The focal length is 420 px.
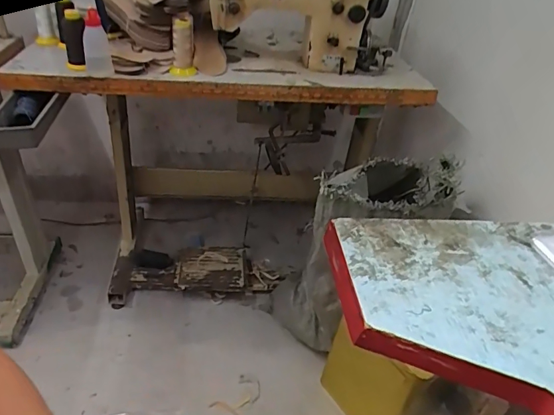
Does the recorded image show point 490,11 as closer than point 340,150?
Yes

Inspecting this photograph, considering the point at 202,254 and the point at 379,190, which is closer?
the point at 379,190

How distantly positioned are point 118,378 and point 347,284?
2.942 ft

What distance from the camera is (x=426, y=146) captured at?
1241 millimetres

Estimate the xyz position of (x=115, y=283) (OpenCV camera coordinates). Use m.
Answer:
(-0.519, 0.244, 1.316)

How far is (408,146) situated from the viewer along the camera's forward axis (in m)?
1.308

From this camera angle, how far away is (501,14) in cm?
108.2

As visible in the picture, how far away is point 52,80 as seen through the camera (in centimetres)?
83.1

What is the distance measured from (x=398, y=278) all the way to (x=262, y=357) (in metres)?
0.821

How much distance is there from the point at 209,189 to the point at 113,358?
2.034ft

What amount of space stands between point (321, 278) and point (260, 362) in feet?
1.156

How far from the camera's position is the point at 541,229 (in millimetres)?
586

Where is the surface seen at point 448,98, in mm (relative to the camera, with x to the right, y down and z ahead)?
(468, -301, 1210)

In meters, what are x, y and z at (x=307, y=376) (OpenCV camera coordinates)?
(0.082, 0.467, 1.175)

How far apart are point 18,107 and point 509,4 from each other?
3.772 ft

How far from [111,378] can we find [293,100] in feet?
2.851

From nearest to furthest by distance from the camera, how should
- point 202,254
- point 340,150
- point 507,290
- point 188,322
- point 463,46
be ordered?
1. point 507,290
2. point 463,46
3. point 188,322
4. point 202,254
5. point 340,150

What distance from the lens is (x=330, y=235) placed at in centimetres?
55.3

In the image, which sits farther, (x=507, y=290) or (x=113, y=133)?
(x=113, y=133)

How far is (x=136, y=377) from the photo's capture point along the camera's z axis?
112.1 cm

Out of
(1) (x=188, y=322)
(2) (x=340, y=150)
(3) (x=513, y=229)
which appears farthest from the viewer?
(2) (x=340, y=150)

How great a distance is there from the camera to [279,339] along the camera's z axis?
4.126 ft

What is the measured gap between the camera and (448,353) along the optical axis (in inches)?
16.45
